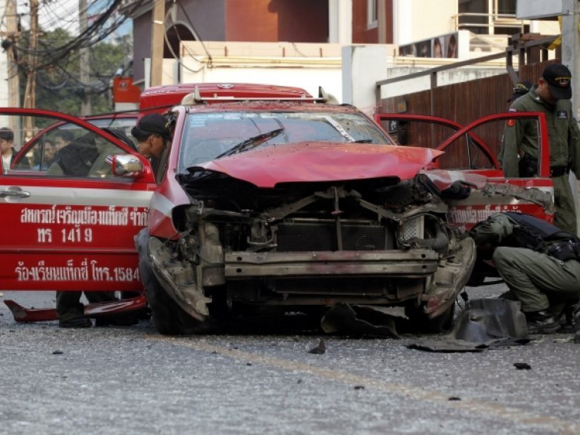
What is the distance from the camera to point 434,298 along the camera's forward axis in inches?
314

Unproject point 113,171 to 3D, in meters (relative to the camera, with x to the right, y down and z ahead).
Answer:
(-1.24, -0.33, 8.76)

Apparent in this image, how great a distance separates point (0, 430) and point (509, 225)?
439cm

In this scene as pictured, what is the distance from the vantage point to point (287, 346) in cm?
762

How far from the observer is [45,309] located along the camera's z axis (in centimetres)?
989

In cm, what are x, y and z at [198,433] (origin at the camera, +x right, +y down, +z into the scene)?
(-35, 83, 481)

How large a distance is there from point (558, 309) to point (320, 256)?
1.83 m

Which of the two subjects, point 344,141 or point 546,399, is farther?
point 344,141

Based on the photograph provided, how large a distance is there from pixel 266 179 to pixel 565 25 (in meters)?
5.16

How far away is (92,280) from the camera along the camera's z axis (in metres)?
8.94

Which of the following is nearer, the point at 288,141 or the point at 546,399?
the point at 546,399

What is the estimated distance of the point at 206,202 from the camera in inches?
314

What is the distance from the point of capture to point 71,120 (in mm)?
8968

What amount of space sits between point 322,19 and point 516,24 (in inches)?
205

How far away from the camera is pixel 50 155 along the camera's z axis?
31.3 feet

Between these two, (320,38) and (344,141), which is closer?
(344,141)

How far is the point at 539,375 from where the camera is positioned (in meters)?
6.30

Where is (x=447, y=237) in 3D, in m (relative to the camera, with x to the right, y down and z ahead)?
(1.03, 0.13, 8.13)

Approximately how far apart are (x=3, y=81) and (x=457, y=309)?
42.8 metres

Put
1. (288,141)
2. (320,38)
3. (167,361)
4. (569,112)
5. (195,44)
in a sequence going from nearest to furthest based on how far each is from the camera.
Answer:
(167,361)
(288,141)
(569,112)
(195,44)
(320,38)

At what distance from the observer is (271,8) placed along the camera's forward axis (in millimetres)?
32719

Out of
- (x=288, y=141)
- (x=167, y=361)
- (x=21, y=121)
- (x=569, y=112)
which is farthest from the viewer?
(x=21, y=121)

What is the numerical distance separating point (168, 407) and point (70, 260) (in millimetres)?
3708
